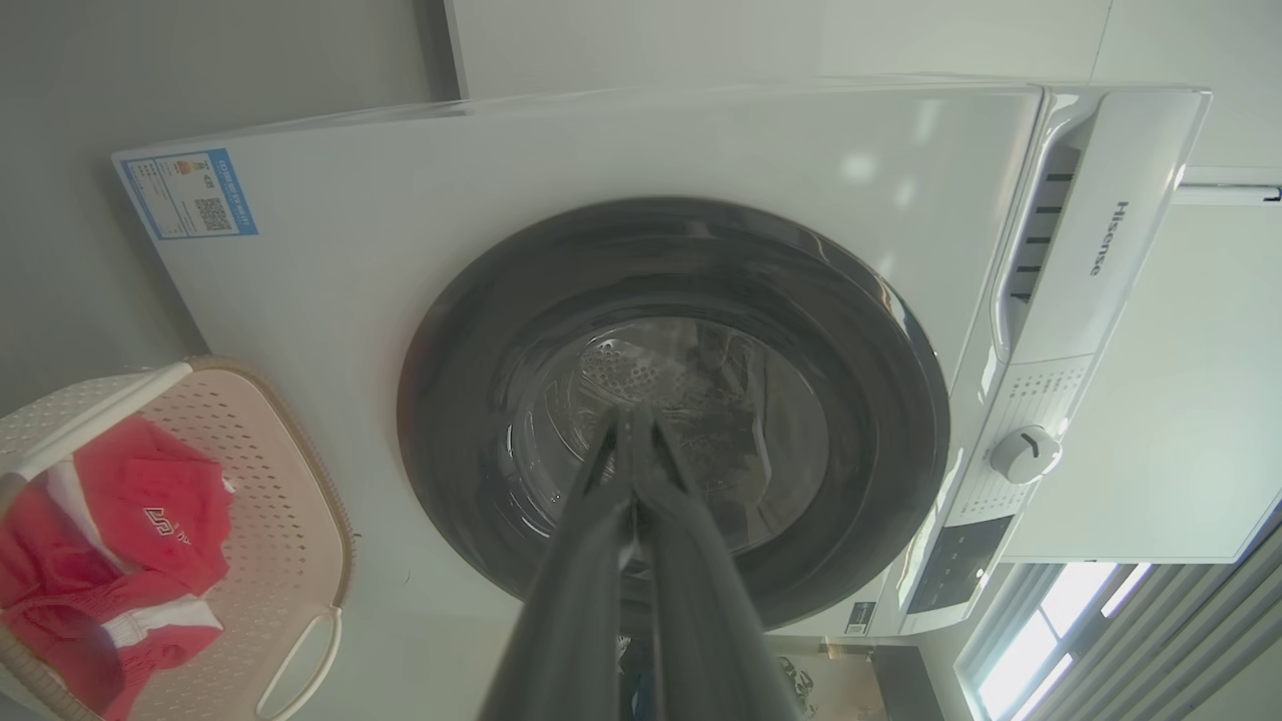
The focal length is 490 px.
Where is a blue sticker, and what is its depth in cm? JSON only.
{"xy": [184, 183], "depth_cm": 39.1}
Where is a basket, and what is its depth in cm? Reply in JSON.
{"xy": [202, 397], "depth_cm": 41.1}
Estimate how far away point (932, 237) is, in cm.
35.6
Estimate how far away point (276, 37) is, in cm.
58.5
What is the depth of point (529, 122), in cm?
33.8
